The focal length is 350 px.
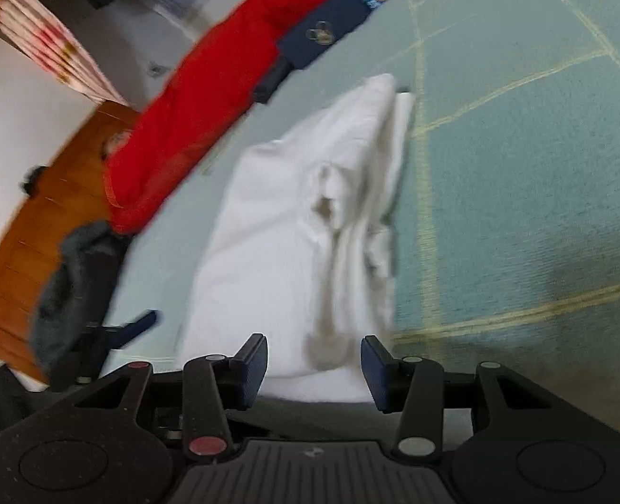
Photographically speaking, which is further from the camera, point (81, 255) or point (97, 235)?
point (97, 235)

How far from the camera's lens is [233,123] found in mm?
863

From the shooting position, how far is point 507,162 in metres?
0.17

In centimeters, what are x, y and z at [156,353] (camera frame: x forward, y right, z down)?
(42.1, -20.2, 13.2)

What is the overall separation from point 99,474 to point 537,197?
0.19m

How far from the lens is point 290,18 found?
2.310 feet

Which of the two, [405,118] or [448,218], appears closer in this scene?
[448,218]

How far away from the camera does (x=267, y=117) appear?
62.2 cm

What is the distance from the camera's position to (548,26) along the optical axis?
0.615 feet

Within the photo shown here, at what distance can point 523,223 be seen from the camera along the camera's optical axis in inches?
5.83

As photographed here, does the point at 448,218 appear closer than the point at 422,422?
No

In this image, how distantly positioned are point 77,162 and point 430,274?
1803 millimetres

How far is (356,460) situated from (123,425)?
0.04 metres

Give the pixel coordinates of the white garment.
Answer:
[307,230]

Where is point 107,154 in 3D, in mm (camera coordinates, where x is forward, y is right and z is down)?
(1428, -947, -461)

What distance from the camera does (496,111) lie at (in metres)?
0.19

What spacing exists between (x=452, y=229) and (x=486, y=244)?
25mm

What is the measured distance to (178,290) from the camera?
1.539ft
